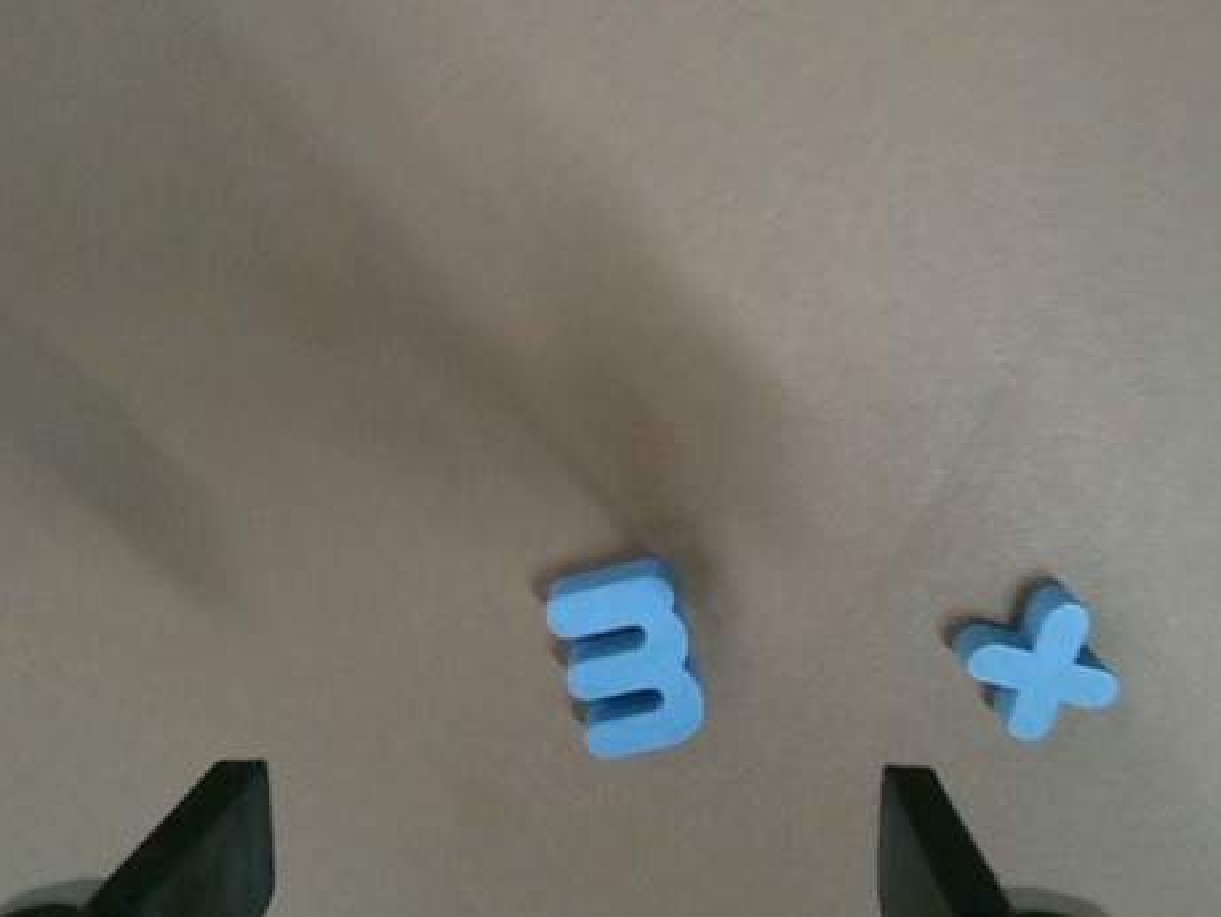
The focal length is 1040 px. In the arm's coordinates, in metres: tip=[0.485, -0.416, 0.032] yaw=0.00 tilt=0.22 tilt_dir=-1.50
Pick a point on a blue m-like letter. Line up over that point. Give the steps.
Blue m-like letter: pixel (633, 657)
Spot straight below the gripper: (582, 706)
Offset right in the image: about 0.010 m
Offset up in the image: about 0.010 m
Image right, in the arm's axes = (cos(yaw), sin(yaw)) = (cos(0.00), sin(0.00)) = (1.000, 0.000)
Image up, in the arm's axes = (-sin(yaw), cos(yaw)) = (0.000, 1.000)
Move = offset right * image right + offset up * image up = 0.010 * (1.000, 0.000) + 0.010 * (0.000, 1.000) = (0.010, 0.010) m
Target = tip + move = (0.485, -0.416) + (0.010, 0.010) = (0.495, -0.406) m
Length of the move = sqrt(0.010^2 + 0.010^2) = 0.014 m
Lined up before moving (within 0.02 m)? 0.014 < 0.02, so yes
